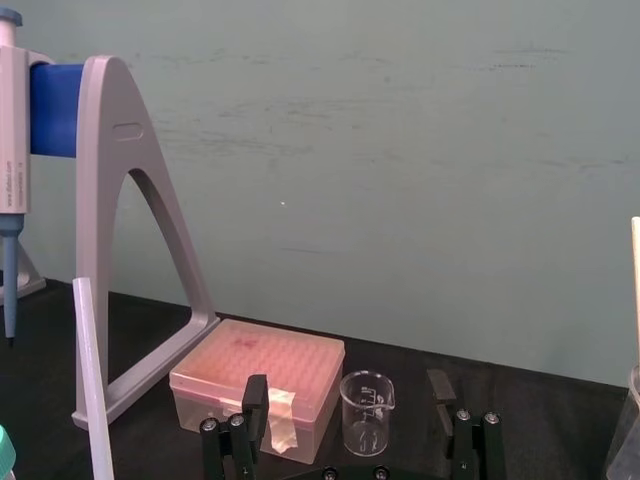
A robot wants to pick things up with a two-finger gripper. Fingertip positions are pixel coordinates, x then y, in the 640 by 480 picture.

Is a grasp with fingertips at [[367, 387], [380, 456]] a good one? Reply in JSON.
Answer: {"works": true}

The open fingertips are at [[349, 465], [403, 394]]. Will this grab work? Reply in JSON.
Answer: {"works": true}

